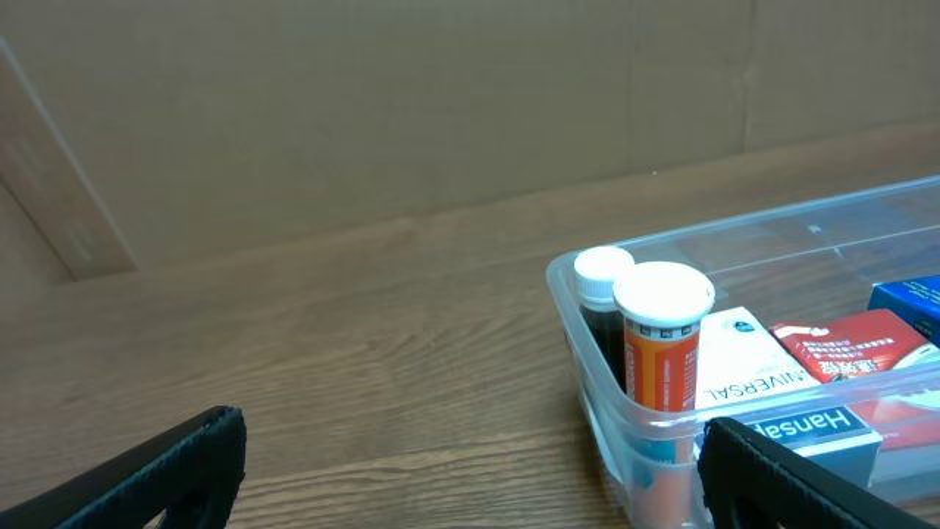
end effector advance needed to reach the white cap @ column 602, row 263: 0.141 m.
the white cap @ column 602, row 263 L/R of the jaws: Right.
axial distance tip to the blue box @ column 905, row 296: 0.185 m.
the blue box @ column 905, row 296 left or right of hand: Right.
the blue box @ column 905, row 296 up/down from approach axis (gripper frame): Down: 0.074 m.
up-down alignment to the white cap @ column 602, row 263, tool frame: Down: 0.030 m.
